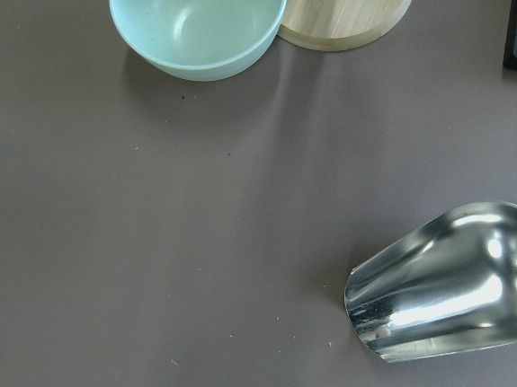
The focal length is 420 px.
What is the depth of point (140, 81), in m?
0.360
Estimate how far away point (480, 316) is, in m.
0.292
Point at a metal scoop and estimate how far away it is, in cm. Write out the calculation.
Pixel: (474, 282)
Edges: (451, 210), (473, 349)
Size in pixels = sqrt((473 - 451)^2 + (349 - 210)^2) = 141 px
Physical size: about 9.9 cm
Depth = focal length * physical size / size in pixels = 420 * 9.9 / 141 = 29.5 cm
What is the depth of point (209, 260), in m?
0.329
